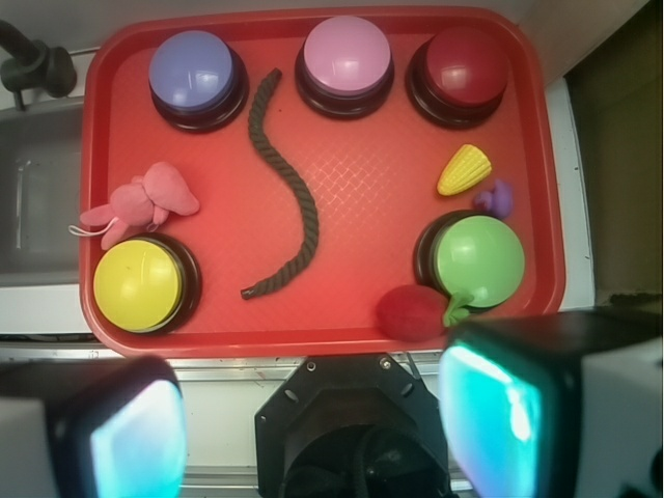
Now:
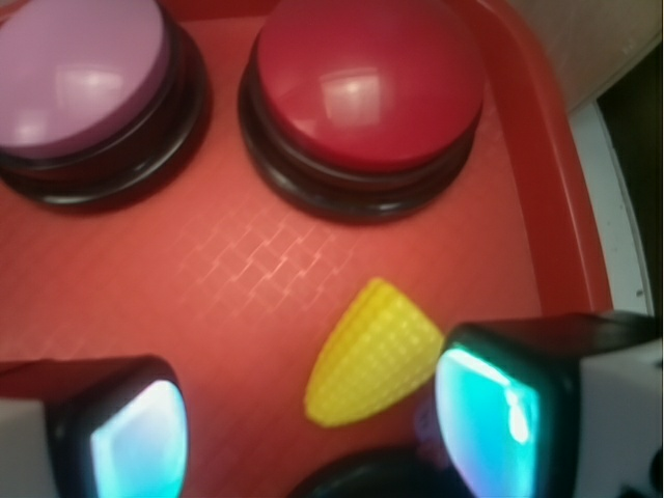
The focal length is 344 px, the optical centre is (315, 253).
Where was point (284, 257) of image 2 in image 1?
[423, 140]
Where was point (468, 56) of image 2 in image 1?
[502, 64]
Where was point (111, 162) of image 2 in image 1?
[366, 99]
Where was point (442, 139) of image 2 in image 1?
[489, 95]
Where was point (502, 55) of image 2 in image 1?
[518, 58]
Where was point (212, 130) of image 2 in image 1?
[393, 87]
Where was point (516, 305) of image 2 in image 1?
[515, 165]
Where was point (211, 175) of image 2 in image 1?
[393, 107]
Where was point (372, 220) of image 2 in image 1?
[458, 128]
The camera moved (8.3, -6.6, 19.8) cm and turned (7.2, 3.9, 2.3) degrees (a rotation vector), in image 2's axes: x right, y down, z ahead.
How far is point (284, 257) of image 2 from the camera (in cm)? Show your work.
Match in image 1: (423, 140)
Lens distortion: small
Without the rotation = (423, 140) rotated by (-7.2, -3.9, -2.3) degrees = (391, 184)
Parallax in x = 391 - 284 = 107 px
Pixels from centre = 391 - 315 = 76 px
Depth = (focal length * move right - pixels from centre * move ahead) / parallax = (344 * 8.3 - 76 * 19.8) / 107 = (2855.2 - 1504.8) / 107 = 1350.4 / 107 = 12.6 cm
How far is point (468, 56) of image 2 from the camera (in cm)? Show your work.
Match in image 1: (502, 64)
Lens distortion: too large to triangulate
Depth by eye: about 10.6 cm
